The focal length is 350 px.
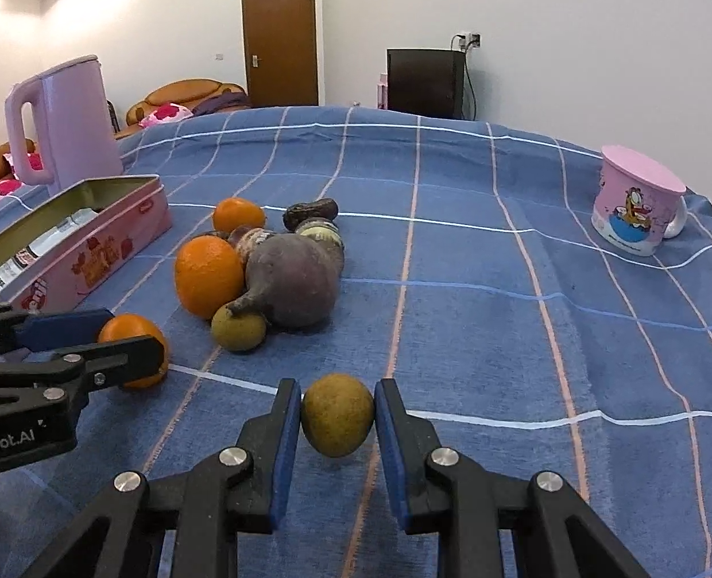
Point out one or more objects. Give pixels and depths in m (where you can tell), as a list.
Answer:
- lilac kettle (66, 121): 0.333 m
- pink cartoon mug (635, 207)
- small yellow-green round fruit (337, 419): 0.104 m

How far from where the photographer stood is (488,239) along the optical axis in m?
0.264

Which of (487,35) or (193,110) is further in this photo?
(193,110)

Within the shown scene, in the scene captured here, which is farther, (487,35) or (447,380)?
(487,35)

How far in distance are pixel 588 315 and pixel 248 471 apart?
0.215 meters

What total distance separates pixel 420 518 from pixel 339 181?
0.344 metres

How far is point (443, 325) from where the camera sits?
186 millimetres

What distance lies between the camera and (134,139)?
480 mm

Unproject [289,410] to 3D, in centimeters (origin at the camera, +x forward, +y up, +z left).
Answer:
(9.5, -3.5, 1.9)

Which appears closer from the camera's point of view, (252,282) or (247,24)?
(252,282)

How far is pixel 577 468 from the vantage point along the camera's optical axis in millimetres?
111

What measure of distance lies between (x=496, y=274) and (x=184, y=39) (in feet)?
14.694

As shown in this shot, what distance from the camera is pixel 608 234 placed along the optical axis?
0.283 m

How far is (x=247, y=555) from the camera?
0.091m

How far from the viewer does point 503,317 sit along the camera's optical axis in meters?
0.189

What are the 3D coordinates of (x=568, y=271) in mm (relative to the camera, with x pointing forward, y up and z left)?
(230, 14, -159)

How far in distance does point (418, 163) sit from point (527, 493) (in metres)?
0.371

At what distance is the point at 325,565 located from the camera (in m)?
0.091
